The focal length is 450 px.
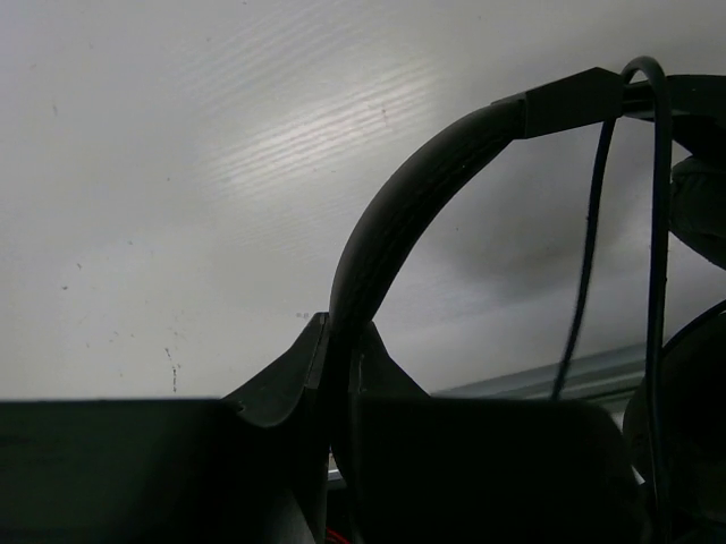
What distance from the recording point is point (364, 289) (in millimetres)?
111

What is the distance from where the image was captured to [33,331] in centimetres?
35.9

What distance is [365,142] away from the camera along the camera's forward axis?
0.26 meters

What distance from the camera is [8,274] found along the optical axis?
13.50 inches

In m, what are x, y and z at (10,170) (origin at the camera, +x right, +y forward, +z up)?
(-0.249, 0.311, 0.075)

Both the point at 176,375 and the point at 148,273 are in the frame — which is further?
the point at 176,375

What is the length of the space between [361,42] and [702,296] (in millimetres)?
246

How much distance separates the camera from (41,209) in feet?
1.04

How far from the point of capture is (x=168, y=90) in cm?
27.2

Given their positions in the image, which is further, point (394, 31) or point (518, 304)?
point (518, 304)

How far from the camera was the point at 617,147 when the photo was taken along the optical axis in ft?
0.79

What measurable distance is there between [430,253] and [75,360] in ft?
0.99

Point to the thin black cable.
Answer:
(590, 226)

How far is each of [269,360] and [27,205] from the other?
0.680 ft

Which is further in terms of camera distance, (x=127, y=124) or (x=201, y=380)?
(x=201, y=380)

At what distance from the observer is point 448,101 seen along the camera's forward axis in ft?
0.81

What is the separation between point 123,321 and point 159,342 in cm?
3.2

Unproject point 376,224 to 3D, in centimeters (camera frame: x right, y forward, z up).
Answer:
(0.3, 10.9, 1.3)
